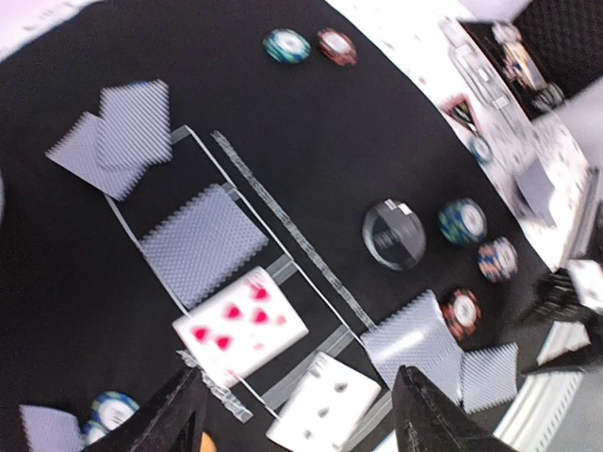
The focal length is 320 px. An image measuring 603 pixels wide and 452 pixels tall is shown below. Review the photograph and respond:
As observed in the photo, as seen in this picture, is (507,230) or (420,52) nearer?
(507,230)

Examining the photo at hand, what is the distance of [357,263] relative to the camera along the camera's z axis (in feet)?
0.901

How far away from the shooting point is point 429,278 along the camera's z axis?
0.946 feet

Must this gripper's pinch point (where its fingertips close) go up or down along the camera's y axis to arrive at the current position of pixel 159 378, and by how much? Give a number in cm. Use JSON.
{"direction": "down", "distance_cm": 6.8}

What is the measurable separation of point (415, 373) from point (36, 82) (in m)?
0.401

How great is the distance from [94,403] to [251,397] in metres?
0.127

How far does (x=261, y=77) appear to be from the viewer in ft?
0.992

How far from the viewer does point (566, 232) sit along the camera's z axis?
14.74 inches

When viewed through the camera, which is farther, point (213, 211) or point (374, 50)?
point (374, 50)

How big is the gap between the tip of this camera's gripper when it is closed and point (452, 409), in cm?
4.9

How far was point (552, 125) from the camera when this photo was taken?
1.443 ft

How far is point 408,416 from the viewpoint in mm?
78

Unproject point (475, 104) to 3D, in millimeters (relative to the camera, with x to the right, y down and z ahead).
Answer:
(247, -165, 383)

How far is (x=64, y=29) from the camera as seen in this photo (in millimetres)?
263

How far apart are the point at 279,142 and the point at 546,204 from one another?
378mm

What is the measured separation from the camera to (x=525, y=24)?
423 mm

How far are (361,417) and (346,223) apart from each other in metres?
0.172

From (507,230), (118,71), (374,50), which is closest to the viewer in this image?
(118,71)

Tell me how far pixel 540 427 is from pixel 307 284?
379mm

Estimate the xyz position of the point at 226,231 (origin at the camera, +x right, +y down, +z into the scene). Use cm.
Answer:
(-5.8, 0.8, 25.4)

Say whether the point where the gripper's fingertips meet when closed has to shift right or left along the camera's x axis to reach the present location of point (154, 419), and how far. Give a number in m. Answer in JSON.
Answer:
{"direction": "left", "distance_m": 0.035}

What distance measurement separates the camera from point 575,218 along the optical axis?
0.390 metres

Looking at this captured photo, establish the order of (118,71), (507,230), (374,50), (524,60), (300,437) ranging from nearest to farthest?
1. (300,437)
2. (118,71)
3. (507,230)
4. (374,50)
5. (524,60)

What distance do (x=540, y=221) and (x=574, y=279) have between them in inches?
9.84

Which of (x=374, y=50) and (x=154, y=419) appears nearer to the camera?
(x=154, y=419)

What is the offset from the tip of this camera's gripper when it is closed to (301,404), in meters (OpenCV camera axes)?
(0.002, 0.094, 0.135)

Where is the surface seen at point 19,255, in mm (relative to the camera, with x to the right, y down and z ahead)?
(-239, 29, 202)
